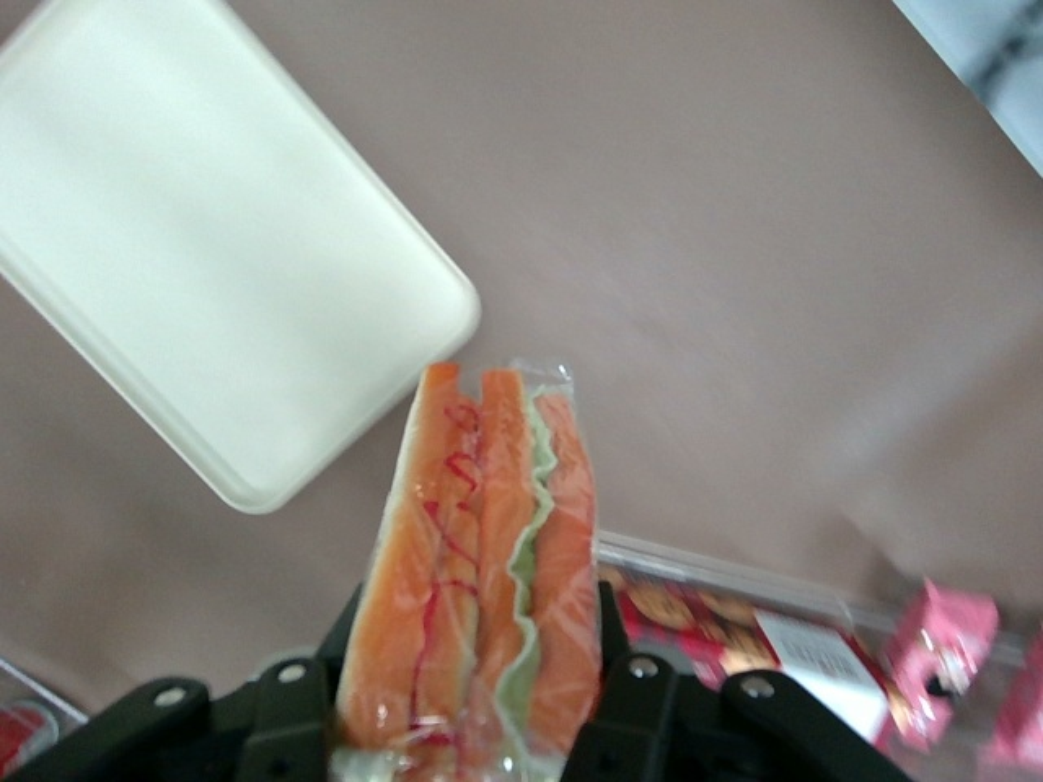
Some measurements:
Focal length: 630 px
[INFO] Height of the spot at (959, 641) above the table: 7 cm.
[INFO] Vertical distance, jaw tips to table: 35 cm.
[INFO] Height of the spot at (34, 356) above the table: 0 cm.
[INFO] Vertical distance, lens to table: 50 cm.
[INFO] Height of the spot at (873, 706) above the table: 11 cm.
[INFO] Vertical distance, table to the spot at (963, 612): 6 cm.
